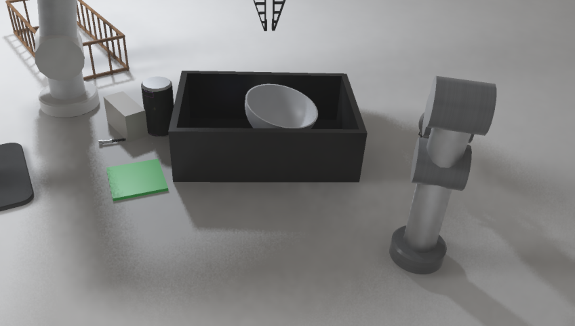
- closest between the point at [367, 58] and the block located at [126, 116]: The block located at [126, 116].
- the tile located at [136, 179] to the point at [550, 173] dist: 882 mm.
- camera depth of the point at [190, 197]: 1036 mm.
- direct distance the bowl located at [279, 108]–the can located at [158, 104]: 263 mm.
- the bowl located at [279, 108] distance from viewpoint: 1178 mm.
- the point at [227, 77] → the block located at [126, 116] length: 240 mm.
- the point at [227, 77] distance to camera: 1217 mm.
